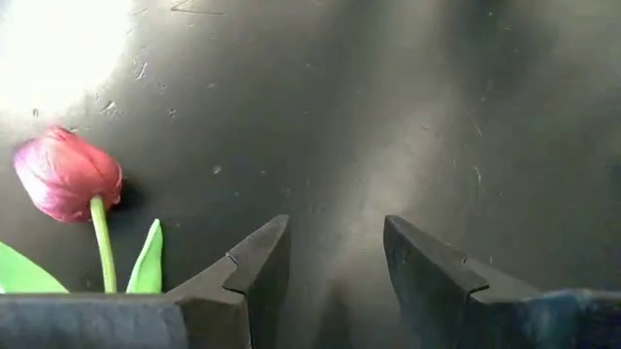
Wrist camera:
how far from the stem ahead at x=98, y=211 are the gripper tips right now
(A) 51cm (B) 24cm (C) 11cm (D) 110cm
(C) 11cm
To get the tool pointing straight at the bloom at x=70, y=174, which way do I go and by how much?
(A) right by 11cm / up by 1cm (B) left by 11cm / up by 1cm
(B) left by 11cm / up by 1cm
Depth to the bloom at x=70, y=174, please.
(A) 13cm (B) 21cm
(A) 13cm
